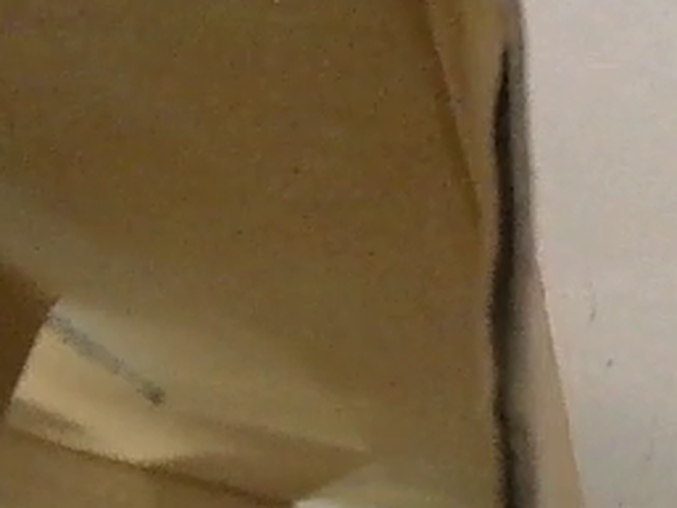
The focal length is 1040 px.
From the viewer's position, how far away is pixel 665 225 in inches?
7.00

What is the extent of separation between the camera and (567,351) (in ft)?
0.584

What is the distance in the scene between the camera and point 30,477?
0.650 feet

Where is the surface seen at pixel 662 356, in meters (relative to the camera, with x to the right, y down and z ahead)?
(0.056, 0.018, 0.172)

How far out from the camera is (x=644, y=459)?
16.9 centimetres

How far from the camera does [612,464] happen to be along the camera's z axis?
170mm

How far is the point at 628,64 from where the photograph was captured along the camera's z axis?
18.8 cm

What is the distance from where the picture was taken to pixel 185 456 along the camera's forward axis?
0.614 feet

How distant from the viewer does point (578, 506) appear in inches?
6.60

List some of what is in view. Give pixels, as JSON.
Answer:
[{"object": "upright wall", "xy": [190, 30]}]

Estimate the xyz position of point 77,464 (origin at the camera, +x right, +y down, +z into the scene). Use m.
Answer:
(-0.047, 0.039, 0.197)
